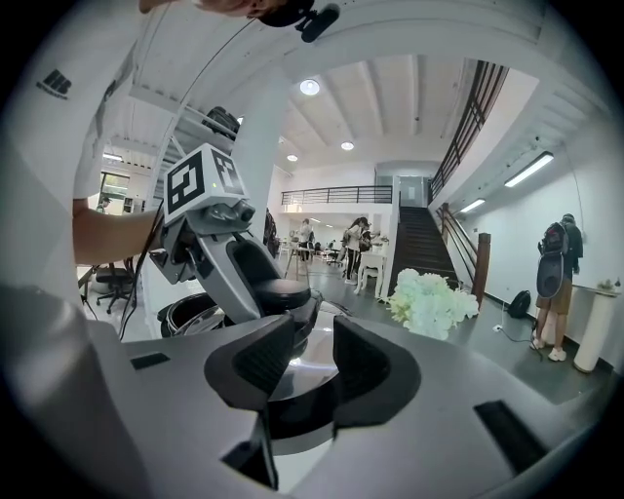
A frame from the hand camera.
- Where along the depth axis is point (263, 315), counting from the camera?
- approximately 0.118 metres
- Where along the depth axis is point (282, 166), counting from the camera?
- approximately 7.272 metres
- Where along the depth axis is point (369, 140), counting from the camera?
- approximately 5.918 metres
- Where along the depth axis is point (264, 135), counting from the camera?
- approximately 0.913 metres
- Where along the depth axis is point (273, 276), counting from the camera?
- approximately 0.190 metres
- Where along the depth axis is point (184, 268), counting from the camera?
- approximately 0.139 metres
